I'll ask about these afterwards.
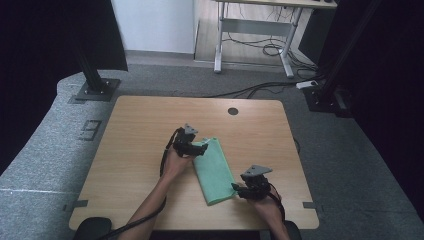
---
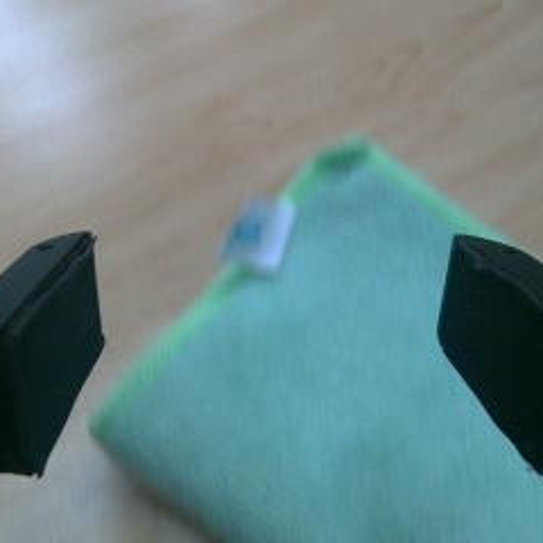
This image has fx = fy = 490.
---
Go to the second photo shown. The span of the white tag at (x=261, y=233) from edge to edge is 2.1 cm.
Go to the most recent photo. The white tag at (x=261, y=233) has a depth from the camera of 17.8 cm.
